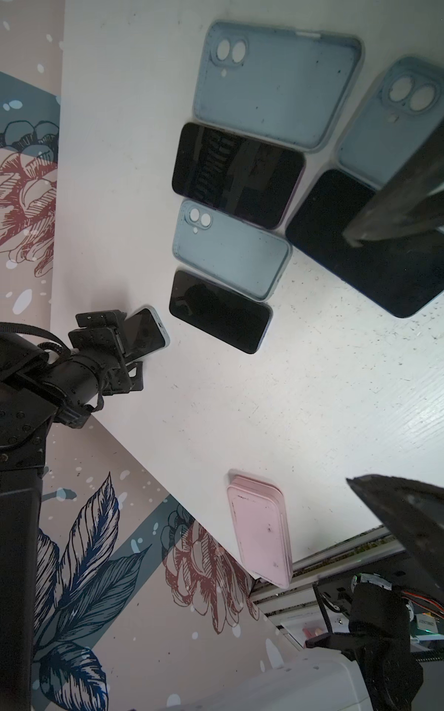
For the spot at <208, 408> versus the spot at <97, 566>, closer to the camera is the spot at <208, 408>.
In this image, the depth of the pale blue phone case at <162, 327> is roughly 419 millimetres.
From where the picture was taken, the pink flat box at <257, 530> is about 421 millimetres away.
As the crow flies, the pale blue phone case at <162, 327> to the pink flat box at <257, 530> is 372 millimetres.
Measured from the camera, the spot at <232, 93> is 257 millimetres away.
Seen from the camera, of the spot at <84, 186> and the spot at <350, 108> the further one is the spot at <84, 186>.
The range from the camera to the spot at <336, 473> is 343 millimetres.
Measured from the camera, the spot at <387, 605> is 325 millimetres away.
